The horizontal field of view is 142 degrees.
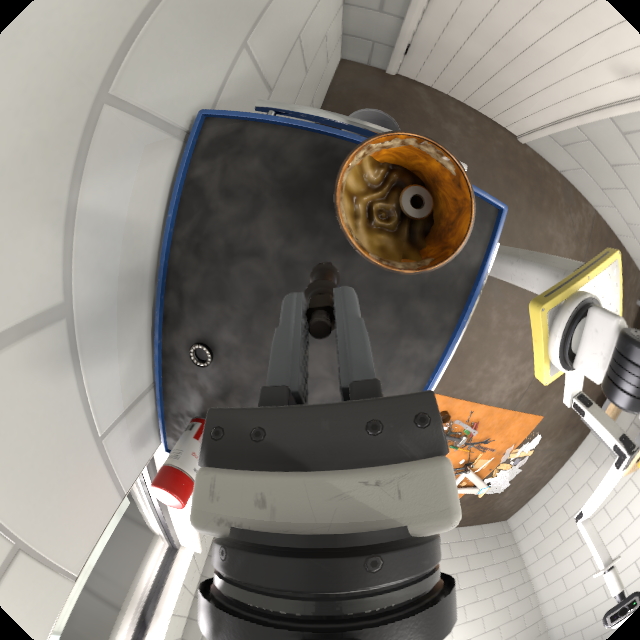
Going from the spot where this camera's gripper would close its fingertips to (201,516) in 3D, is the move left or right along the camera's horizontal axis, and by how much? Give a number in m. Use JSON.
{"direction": "left", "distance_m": 0.031}

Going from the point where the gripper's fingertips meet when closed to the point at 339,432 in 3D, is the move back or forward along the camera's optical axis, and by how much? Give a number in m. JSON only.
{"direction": "back", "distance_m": 0.067}

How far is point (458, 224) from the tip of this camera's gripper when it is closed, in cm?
20.6

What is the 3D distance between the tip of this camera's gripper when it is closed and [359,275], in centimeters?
21.5

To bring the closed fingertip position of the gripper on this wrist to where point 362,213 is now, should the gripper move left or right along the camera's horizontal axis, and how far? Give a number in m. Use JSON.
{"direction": "right", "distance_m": 0.049}

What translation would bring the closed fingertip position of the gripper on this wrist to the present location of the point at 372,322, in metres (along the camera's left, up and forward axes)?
(-0.072, -0.012, 0.224)

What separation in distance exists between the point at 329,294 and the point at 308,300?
0.037ft

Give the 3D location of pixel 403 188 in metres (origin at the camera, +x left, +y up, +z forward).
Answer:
(-0.103, 0.163, 0.281)

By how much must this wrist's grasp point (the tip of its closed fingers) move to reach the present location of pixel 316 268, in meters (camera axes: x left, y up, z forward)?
(0.003, 0.029, 0.059)

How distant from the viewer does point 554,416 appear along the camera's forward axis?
1.580 meters

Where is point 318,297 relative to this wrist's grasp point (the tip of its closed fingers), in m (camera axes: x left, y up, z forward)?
(0.001, 0.002, -0.001)

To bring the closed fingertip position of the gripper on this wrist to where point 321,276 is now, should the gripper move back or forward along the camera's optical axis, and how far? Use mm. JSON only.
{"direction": "forward", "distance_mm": 35}

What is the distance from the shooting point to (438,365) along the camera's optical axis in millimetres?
369

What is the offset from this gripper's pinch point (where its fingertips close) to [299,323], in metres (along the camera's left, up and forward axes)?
(0.009, -0.010, -0.021)

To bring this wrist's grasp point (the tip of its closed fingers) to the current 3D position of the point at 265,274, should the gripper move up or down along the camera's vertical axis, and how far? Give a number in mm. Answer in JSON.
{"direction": "up", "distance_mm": 52}

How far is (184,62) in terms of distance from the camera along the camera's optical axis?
0.593ft

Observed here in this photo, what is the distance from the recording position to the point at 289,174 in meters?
0.293

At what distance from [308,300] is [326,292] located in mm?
10

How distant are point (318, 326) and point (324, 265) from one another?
3.52 inches

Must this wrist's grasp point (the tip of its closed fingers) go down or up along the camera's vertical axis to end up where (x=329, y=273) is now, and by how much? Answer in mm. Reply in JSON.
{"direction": "up", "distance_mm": 23}
